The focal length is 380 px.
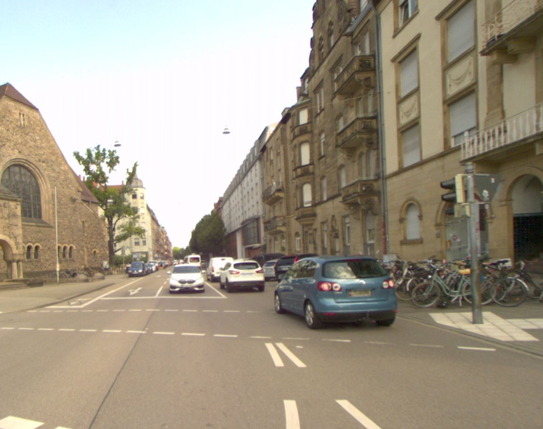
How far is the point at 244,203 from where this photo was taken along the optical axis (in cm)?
7146

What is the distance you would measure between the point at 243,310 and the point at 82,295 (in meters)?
12.1

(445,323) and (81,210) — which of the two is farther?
(81,210)

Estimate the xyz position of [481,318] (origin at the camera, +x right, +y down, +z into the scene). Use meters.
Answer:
(4.58, 2.45, 9.83)

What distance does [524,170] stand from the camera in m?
15.7

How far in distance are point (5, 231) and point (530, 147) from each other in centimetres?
2831

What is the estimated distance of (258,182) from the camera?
59.3 meters

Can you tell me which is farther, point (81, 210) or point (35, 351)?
point (81, 210)

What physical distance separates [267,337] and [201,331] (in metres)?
1.67

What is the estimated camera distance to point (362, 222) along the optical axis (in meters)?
26.9

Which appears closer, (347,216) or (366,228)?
(366,228)

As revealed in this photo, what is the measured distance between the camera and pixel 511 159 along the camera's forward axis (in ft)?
52.9

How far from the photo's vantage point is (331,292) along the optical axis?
7519 mm

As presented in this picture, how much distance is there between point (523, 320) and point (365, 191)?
17.7m

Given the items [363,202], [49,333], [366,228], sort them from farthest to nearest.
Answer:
[366,228]
[363,202]
[49,333]

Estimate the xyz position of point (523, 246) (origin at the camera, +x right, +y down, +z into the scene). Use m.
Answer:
(8.63, 1.34, 16.27)

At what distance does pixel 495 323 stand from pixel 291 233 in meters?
33.0

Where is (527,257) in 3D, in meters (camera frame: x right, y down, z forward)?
(8.78, 1.73, 16.25)

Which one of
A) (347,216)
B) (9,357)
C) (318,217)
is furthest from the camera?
(318,217)

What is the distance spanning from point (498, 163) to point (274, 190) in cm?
2813

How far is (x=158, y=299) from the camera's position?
16.6 m

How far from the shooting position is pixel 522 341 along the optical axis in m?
7.80

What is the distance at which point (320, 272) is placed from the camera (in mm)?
8235
